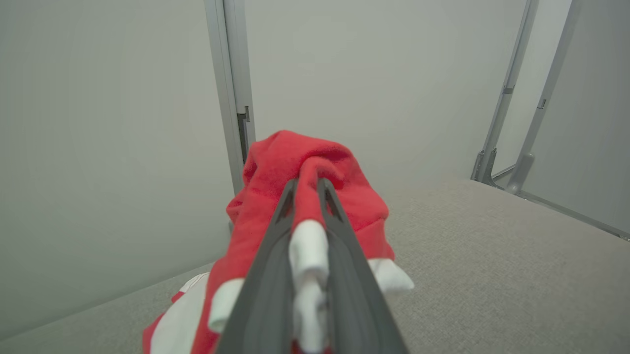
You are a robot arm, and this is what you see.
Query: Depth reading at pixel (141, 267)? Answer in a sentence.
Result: It's about 51.5 cm away.
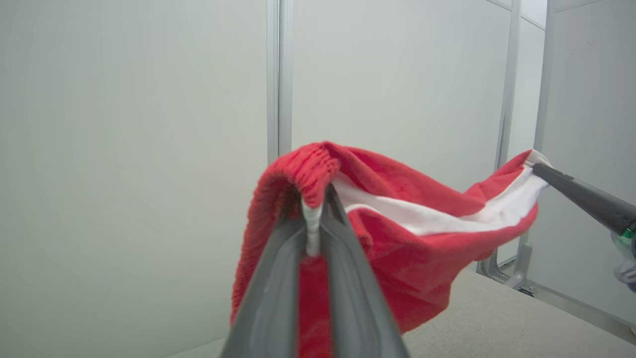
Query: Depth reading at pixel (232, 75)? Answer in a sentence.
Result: It's about 59.0 cm away.
